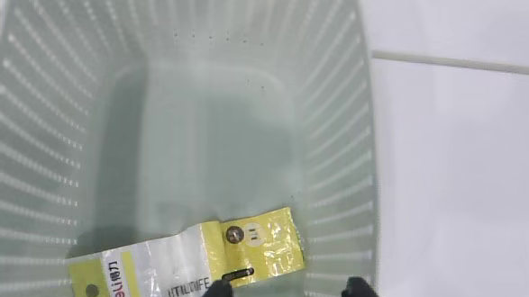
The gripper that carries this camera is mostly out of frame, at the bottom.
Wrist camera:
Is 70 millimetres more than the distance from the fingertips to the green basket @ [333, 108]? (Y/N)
N
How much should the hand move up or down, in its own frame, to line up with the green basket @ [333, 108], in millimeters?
The up/down offset of the green basket @ [333, 108] from the tool axis, in the tool frame, is 22 millimetres up.
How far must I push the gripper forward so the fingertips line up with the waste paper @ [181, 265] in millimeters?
Counting only the direction the gripper points, the waste paper @ [181, 265] is ahead of the jaw tips by 107 millimetres.
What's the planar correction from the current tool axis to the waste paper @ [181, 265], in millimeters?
Aligning the claw with the waste paper @ [181, 265] in the gripper frame takes 55 millimetres left and 60 millimetres down.
